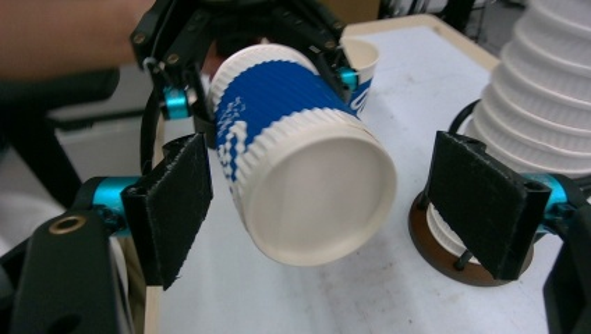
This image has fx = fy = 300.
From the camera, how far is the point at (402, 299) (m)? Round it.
0.25m.

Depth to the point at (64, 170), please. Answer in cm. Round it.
48cm.

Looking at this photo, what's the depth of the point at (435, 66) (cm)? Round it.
50cm.

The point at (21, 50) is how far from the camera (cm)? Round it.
30cm.

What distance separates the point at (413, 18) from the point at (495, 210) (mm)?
681mm.

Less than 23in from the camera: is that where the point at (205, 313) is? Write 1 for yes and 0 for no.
1

